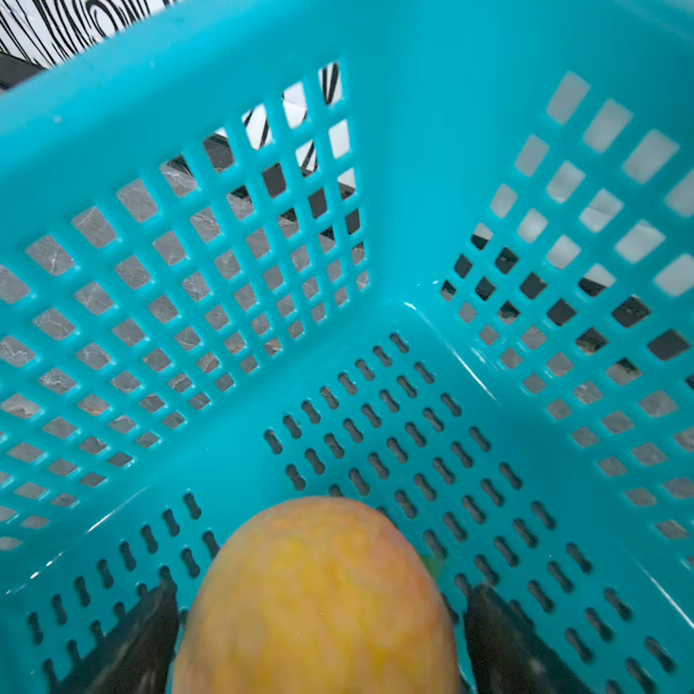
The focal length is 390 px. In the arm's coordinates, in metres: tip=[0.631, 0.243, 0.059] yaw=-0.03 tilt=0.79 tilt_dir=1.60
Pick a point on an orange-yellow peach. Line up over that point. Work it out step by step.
Orange-yellow peach: at (318, 602)
Going straight down, the gripper lands at: (322, 566)
Gap right in the picture ≈ 0.000 m
Gap up in the picture ≈ -0.003 m
Picture right, in the arm's axes = (cos(yaw), sin(yaw)) = (cos(-0.03), sin(-0.03)) = (1.000, -0.030)
Picture up, in the arm's axes = (-sin(yaw), cos(yaw)) = (0.030, 1.000)
Move = gap right · picture right + gap up · picture up = 0.000 · (1.000, -0.030) + (-0.003) · (0.030, 1.000) = (0.000, -0.003) m
New position = tip + move = (0.631, 0.243) + (0.000, -0.003) = (0.631, 0.240) m
Length of the move = √(0.000² + (-0.003)²) = 0.003 m
Lined up before moving (within 0.02 m)? 0.003 < 0.02, so yes
